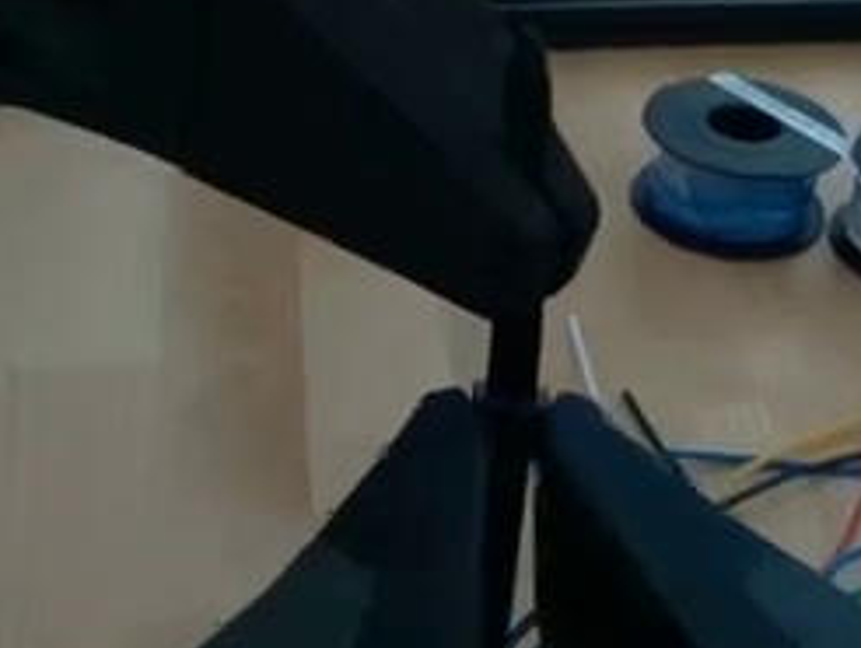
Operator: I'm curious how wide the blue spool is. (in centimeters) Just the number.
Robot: 5.2
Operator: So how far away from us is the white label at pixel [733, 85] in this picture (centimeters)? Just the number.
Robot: 40.2
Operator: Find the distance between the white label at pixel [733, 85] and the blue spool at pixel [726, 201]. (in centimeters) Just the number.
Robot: 5.1
